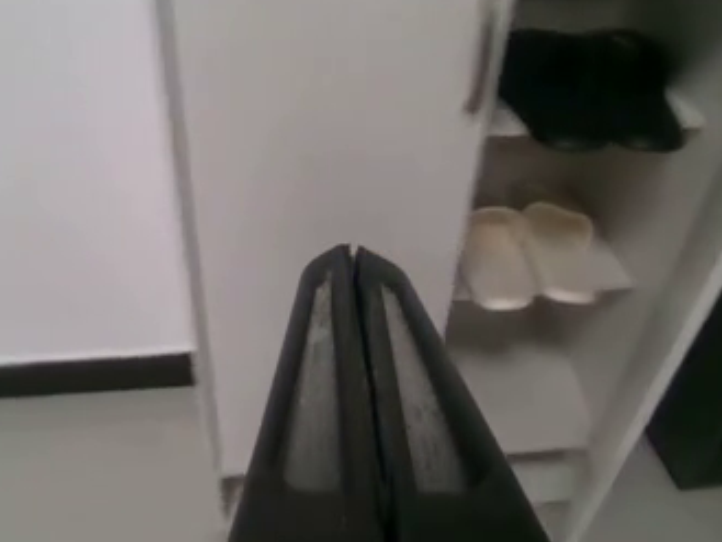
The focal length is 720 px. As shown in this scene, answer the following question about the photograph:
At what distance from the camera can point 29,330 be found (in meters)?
1.079

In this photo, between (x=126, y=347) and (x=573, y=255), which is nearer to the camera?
(x=573, y=255)

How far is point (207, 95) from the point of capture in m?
0.556

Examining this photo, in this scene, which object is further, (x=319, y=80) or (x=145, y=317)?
(x=145, y=317)

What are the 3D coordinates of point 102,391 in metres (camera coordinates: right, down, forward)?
(-0.442, 0.205, 1.178)

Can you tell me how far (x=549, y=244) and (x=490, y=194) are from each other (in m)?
0.139

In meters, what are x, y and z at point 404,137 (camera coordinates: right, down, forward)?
(0.036, -0.114, 0.627)

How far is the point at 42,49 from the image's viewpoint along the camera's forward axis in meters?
0.810

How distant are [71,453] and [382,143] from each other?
0.779 m

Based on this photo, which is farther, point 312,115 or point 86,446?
point 86,446

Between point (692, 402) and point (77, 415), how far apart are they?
95.6 cm

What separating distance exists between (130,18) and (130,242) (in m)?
0.329

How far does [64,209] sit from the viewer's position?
954mm

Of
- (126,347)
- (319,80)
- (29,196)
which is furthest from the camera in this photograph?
(126,347)

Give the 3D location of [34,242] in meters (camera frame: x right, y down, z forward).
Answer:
(-0.464, -0.041, 0.978)

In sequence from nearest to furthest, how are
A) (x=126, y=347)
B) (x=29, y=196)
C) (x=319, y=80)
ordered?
(x=319, y=80)
(x=29, y=196)
(x=126, y=347)

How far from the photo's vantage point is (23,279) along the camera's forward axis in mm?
1014

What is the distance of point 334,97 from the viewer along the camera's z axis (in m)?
0.584

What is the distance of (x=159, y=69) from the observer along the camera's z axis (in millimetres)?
523

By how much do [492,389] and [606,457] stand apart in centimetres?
17.8

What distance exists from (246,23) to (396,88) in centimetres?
13.5

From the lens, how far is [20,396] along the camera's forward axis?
1.150 m

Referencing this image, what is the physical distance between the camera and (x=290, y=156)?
61.2 cm
